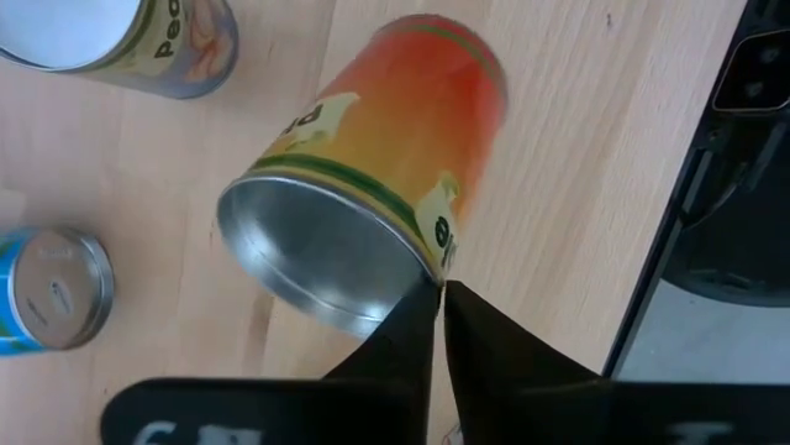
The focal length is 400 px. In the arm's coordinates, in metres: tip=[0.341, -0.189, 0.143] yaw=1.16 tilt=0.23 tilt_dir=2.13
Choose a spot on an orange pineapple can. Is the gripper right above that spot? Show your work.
Orange pineapple can: at (361, 177)
Spot straight below the gripper: (384, 220)
Gap right in the picture ≈ -0.020 m
Gap up in the picture ≈ 0.033 m
Picture right, in the arm's axes = (cos(yaw), sin(yaw)) = (cos(1.16), sin(1.16)) = (0.399, 0.917)
Picture up, in the arm's axes = (-sin(yaw), cos(yaw)) = (-0.917, 0.399)
Move = gap right · picture right + gap up · picture up = -0.020 · (0.399, 0.917) + 0.033 · (-0.917, 0.399) = (-0.038, -0.005) m
Goal = tip + move = (0.341, -0.189) + (-0.038, -0.005) = (0.303, -0.194) m
Length of the move = √((-0.038)² + (-0.005)²) = 0.038 m
Lined up (within 0.02 m)? 0.038 ≥ 0.02, so no
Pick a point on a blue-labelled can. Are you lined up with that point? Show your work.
Blue-labelled can: at (56, 271)
Spot straight below the gripper: (384, 220)
Gap right in the picture ≈ -0.177 m
Gap up in the picture ≈ -0.020 m
Picture right, in the arm's axes = (cos(yaw), sin(yaw)) = (cos(1.16), sin(1.16)) = (0.399, 0.917)
Picture up, in the arm's axes = (-sin(yaw), cos(yaw)) = (-0.917, 0.399)
Move = gap right · picture right + gap up · picture up = -0.177 · (0.399, 0.917) + (-0.020) · (-0.917, 0.399) = (-0.052, -0.170) m
Goal = tip + move = (0.341, -0.189) + (-0.052, -0.170) = (0.289, -0.359) m
Length of the move = √((-0.052)² + (-0.170)²) = 0.178 m
Lined up (within 0.02 m)? 0.178 ≥ 0.02, so no
